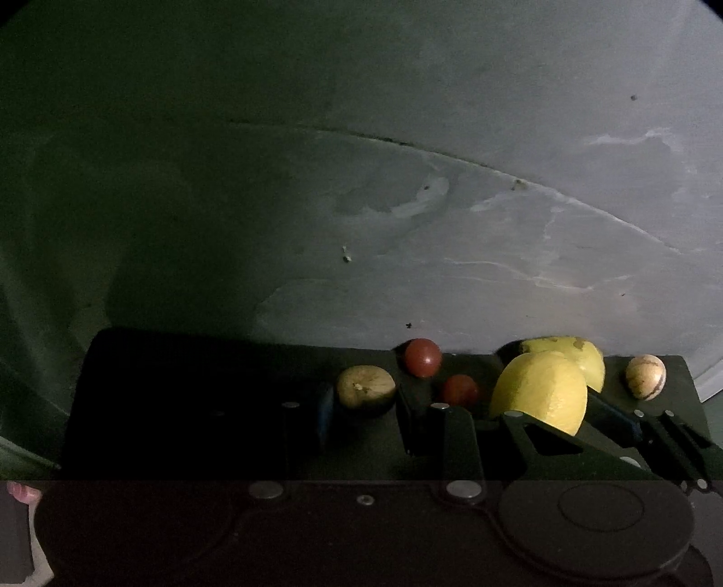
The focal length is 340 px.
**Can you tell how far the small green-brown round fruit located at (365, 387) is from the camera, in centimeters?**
The small green-brown round fruit located at (365, 387) sits about 15.1 cm away.

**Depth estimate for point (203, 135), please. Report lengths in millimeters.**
100 mm, roughly.

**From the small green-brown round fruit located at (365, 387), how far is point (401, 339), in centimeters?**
approx 7.6 cm

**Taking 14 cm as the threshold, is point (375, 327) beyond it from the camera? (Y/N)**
Y

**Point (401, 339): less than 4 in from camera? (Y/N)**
N

